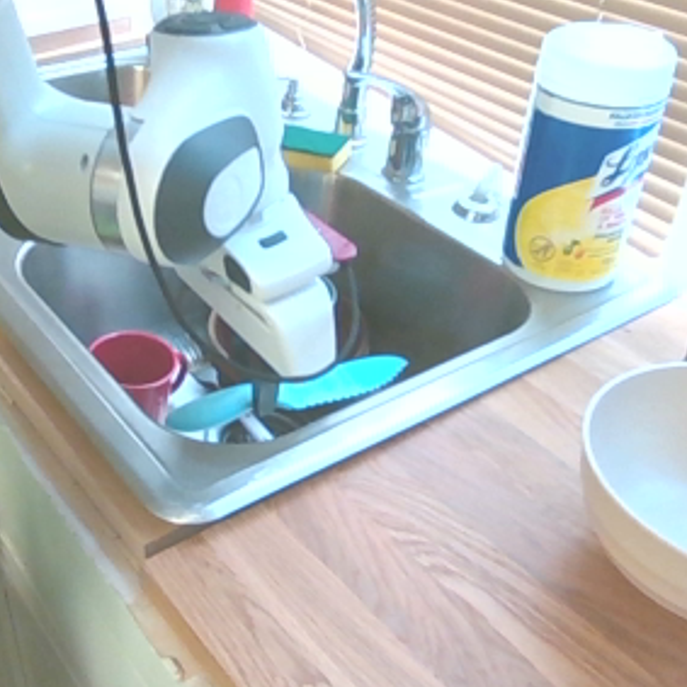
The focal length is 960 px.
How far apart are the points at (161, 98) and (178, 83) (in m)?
0.01
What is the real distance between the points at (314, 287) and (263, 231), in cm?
5.4
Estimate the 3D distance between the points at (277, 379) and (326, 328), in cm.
12.9
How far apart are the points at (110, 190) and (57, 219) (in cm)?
5.2
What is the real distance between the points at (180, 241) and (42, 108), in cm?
13.4
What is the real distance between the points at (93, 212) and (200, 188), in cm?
7.0
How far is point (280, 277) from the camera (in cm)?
66.4
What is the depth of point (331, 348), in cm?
70.5
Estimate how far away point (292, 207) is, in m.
0.70
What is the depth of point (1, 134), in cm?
60.9
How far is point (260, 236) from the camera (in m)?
0.68
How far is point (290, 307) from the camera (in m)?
0.68
